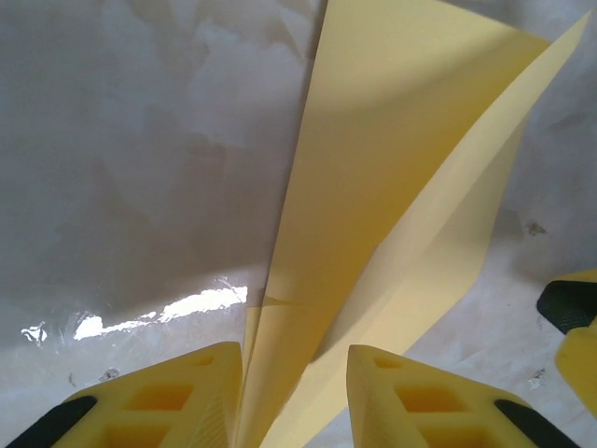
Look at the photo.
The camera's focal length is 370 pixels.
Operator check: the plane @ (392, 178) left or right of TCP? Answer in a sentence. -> To reach the plane @ (392, 178), the hand has to go right.
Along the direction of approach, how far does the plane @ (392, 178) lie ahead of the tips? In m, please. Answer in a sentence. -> Ignoring sideways offset, the plane @ (392, 178) is ahead of the fingertips along the tool axis by 0.053 m.
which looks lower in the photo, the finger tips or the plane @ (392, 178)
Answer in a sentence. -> The finger tips are lower in the photo.
